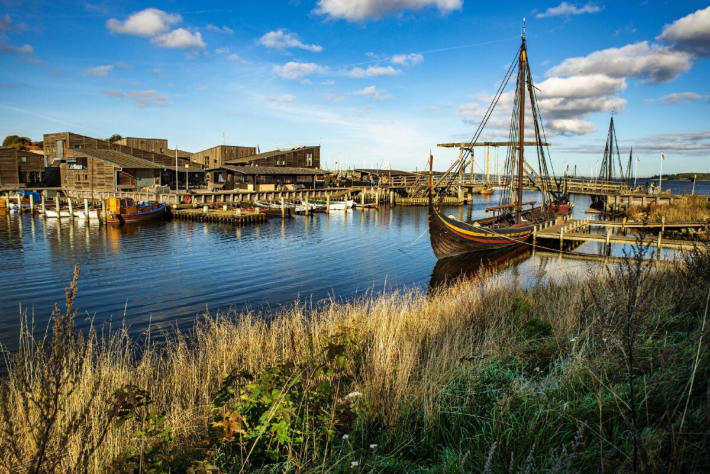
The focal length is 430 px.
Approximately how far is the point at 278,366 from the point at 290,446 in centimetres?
119

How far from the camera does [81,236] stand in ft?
111

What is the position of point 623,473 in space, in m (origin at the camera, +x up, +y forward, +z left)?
(-1.75, 3.15, -1.99)

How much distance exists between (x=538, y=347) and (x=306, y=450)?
4571 mm

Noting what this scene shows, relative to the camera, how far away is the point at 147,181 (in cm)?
5894

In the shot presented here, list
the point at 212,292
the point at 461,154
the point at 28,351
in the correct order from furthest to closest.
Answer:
the point at 461,154, the point at 212,292, the point at 28,351

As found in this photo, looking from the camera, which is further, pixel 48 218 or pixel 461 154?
pixel 461 154

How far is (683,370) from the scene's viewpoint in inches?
188

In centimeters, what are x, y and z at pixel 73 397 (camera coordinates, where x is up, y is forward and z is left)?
(-226, 599, 397)

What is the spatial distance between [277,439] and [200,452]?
98 cm

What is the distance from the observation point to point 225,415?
4457mm

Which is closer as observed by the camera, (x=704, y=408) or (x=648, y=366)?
(x=704, y=408)

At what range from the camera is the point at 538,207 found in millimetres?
41938

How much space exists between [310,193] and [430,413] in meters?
63.6

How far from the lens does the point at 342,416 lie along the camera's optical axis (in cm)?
521

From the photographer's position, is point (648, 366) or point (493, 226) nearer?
point (648, 366)

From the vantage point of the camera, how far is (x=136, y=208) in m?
42.2

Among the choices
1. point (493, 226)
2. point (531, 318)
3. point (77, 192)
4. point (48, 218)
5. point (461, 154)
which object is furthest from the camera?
point (461, 154)

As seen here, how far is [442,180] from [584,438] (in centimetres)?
6865

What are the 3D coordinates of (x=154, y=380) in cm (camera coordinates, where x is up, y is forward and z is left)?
(-273, 810, 382)

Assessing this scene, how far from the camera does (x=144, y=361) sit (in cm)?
787

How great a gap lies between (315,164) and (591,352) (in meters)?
76.3

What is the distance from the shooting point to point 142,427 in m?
5.29
